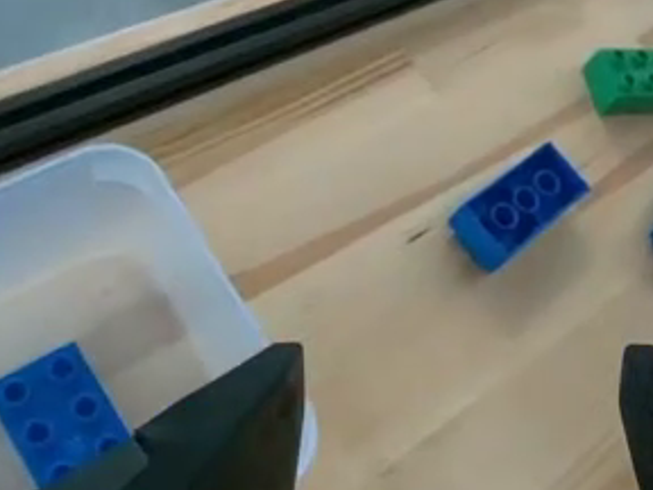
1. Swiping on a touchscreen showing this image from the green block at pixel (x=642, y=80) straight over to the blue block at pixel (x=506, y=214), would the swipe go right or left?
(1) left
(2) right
1
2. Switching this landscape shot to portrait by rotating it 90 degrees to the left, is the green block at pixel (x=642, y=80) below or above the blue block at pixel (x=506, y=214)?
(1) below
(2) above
2
